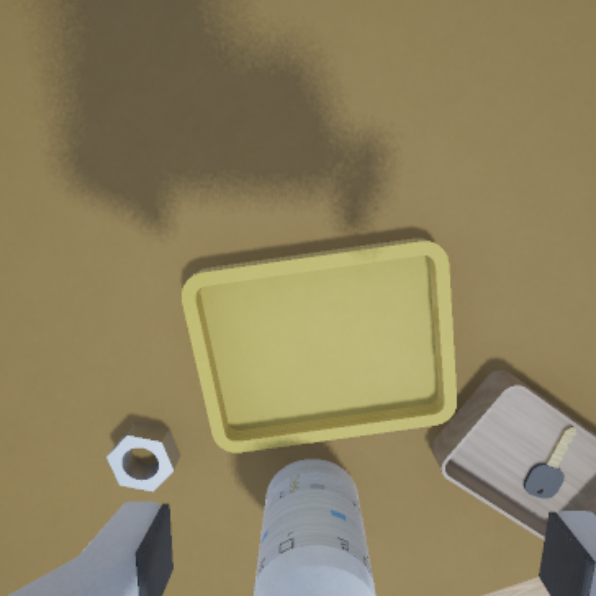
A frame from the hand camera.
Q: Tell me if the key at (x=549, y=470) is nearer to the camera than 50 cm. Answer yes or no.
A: Yes
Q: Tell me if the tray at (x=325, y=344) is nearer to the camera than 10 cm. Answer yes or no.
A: No
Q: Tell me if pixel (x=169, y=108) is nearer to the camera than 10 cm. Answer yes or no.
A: No
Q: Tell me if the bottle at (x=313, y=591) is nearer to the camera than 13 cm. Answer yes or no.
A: No
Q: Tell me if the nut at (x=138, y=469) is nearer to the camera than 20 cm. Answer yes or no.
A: No
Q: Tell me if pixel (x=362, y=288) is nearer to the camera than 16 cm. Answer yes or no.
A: No
